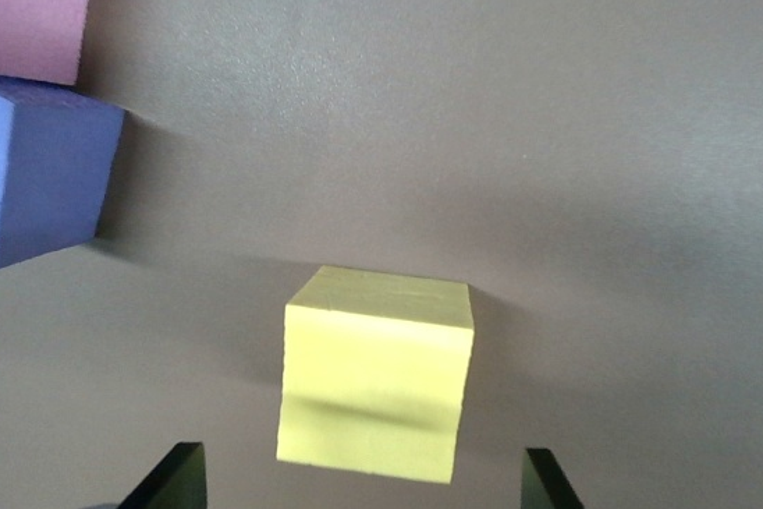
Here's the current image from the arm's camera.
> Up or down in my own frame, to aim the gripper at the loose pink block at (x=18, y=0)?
Up
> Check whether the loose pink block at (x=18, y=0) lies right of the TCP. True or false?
False
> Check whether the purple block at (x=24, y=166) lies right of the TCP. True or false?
False
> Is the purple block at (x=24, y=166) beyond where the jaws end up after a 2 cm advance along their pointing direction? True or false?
True
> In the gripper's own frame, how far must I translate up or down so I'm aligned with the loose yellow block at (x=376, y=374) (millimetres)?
25 mm up
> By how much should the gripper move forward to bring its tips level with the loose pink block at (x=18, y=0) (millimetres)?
38 mm
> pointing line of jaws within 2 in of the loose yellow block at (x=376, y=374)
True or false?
True
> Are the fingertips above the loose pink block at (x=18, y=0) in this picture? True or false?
False
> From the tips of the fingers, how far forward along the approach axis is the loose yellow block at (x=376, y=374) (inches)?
0.9 in
